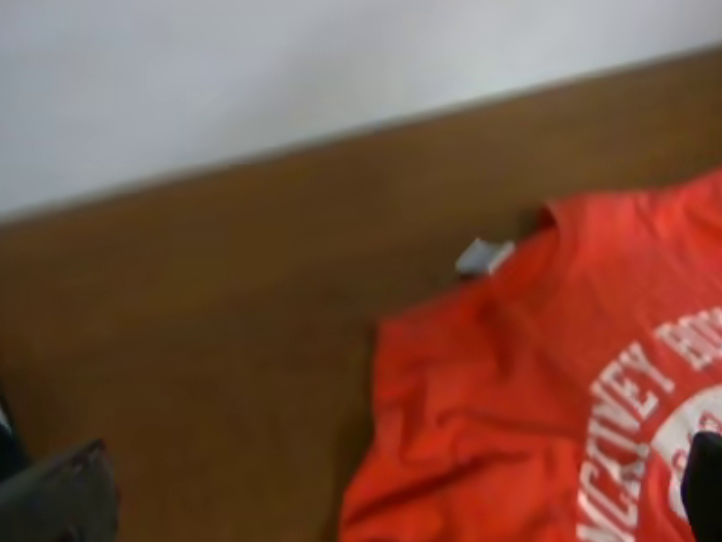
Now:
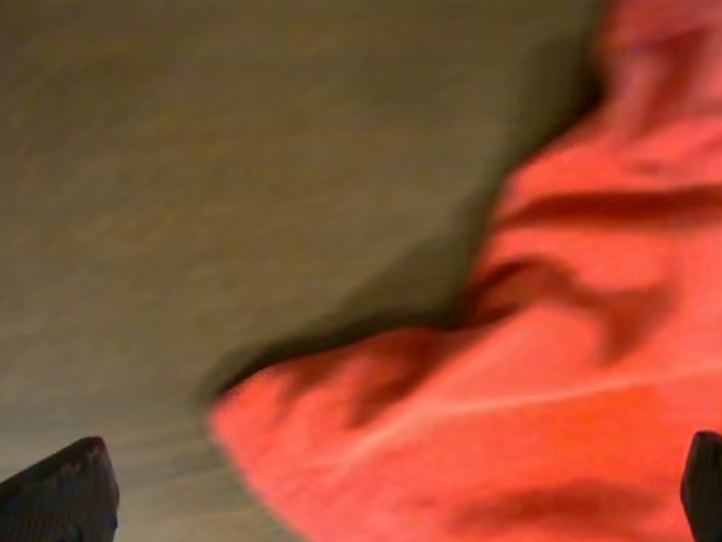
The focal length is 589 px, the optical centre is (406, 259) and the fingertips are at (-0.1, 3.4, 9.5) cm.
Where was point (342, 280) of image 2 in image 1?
out of view
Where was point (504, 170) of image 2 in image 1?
[338, 497]
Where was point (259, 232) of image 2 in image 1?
out of view
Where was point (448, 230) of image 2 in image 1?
out of view
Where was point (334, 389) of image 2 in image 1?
out of view
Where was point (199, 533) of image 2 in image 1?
out of view
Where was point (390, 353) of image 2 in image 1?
out of view
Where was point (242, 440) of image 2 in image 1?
out of view
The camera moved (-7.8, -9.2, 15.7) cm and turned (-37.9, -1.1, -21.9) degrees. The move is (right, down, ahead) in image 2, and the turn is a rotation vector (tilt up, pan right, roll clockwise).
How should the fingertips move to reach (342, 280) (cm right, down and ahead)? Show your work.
Match in image 1: out of view, so can't triangulate
Depth ≈ 21.0 cm
Right of the camera = (x - centre x) · depth / focal length = (342 - 406) · 21.0 / 589 = -2.3 cm
Down from the camera = (y - centre y) · depth / focal length = (280 - 259) · 21.0 / 589 = 0.7 cm
From the fingertips = (right, down, depth) - fingertips = (-2.3, 0.7, 21.0) - (-0.1, 3.4, 9.5) = (-2.2, -2.7, 11.5) cm
Is that point where the fingertips would close? no
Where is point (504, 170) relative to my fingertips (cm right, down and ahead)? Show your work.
Match in image 1: (338, 497)
Lens distortion: small
Corrected for the turn = (338, 497) rotated by (37.9, 1.1, 21.9) degrees = (344, 61)
Parallax in x = 344 - 504 = -160 px
Pixels from centre = 344 - 406 = -62 px
Depth = (focal length · move right - pixels from centre · move ahead) / parallax = (589 · (-7.8) - (-62) · 15.7) / (-160) = (-4594.2 - (-973.4)) / (-160) = -3620.8 / (-160) = 22.6 cm
Right of the camera = (x - centre x) · depth / focal length = (504 - 406) · 22.6 / 589 = 3.8 cm
Down from the camera = (y - centre y) · depth / focal length = (170 - 259) · 22.6 / 589 = -3.4 cm
From the fingertips = (right, down, depth) - fingertips = (3.8, -3.4, 22.6) - (-0.1, 3.4, 9.5) = (3.9, -6.8, 13.1) cm
Is that point where the fingertips would close? no
